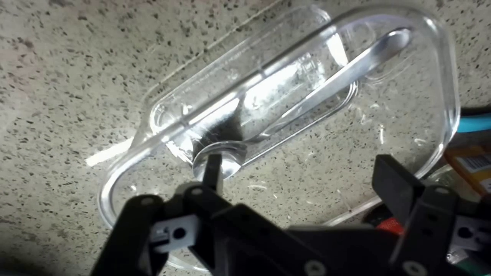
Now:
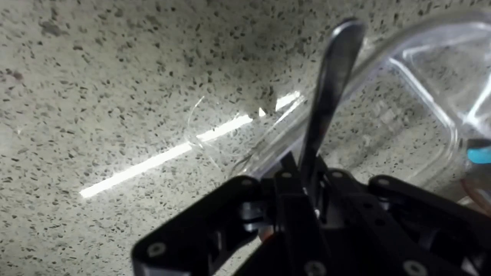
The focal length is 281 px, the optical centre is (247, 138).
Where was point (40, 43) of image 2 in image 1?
[47, 13]
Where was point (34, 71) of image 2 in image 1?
[43, 39]
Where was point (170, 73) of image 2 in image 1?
[168, 43]
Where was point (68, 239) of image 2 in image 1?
[80, 195]
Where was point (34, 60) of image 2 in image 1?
[43, 29]
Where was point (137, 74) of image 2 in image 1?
[138, 44]
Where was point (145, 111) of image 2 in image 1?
[146, 79]
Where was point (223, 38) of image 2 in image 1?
[217, 9]
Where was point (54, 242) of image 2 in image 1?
[68, 198]
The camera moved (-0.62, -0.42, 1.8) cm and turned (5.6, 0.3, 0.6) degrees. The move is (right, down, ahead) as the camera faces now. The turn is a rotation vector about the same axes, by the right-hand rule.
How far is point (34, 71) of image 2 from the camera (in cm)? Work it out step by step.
Match in image 1: (43, 39)
Lens distortion: small
With the camera's turn undone = (43, 39) rotated by (-5.6, -0.3, -0.6) degrees = (46, 71)
Shift in x = 46 - 34 = 12 px
Pixels from centre = 46 - 247 = -201 px
Depth = (focal length · move right - pixels from centre · move ahead) / shift = (281 · (-0.62) - (-201) · 1.8) / 12 = (-174.22 - (-361.8)) / 12 = 187.58 / 12 = 15.6 cm
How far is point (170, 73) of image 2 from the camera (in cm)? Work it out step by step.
Match in image 1: (168, 43)
Lens distortion: small
With the camera's turn undone = (168, 43) rotated by (-5.6, -0.3, -0.6) degrees = (168, 73)
Shift in x = 168 - 170 = -2 px, too small to triangulate
Depth ≈ 16.8 cm
